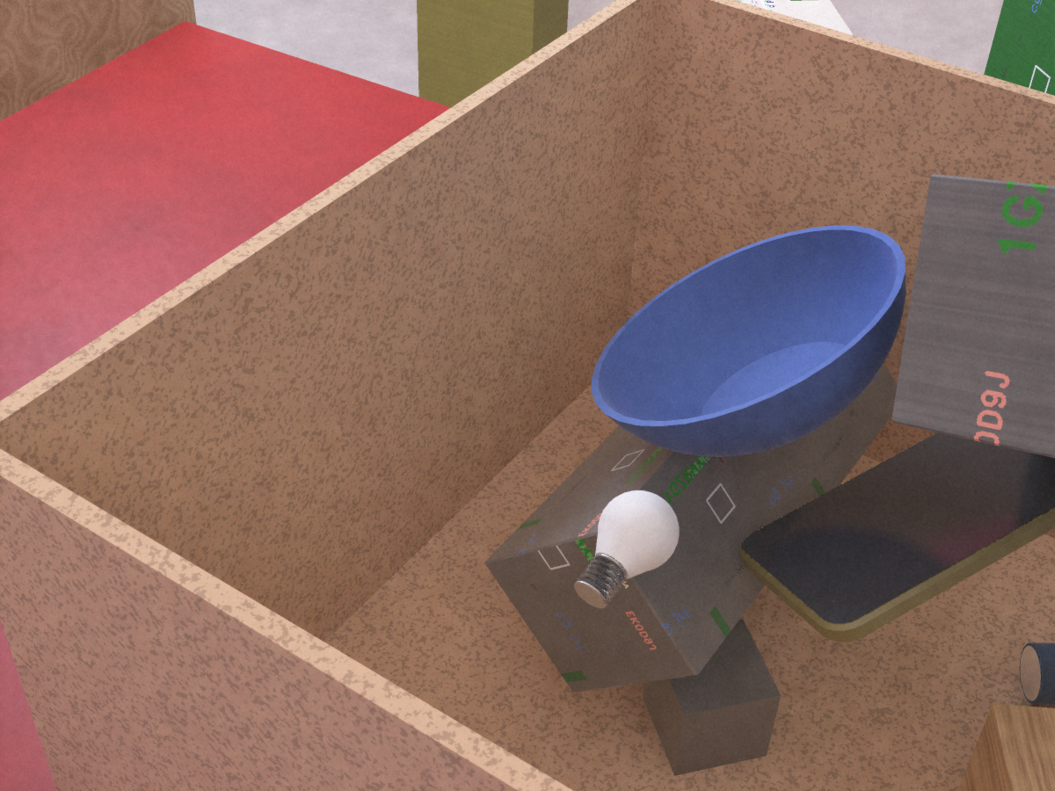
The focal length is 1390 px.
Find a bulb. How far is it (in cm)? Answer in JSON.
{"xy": [628, 544], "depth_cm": 48.1}
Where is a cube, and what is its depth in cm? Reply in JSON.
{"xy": [716, 707], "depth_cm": 54.6}
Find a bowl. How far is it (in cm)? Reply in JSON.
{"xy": [757, 343], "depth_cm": 57.4}
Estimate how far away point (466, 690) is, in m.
0.60
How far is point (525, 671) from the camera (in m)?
0.61
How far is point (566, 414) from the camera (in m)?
0.74
